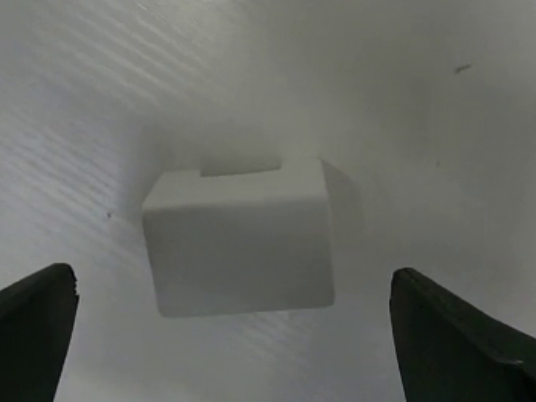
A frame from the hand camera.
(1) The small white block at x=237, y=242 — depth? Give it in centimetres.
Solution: ~14.4 cm
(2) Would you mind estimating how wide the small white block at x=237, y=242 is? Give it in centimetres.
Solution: ~4.4 cm
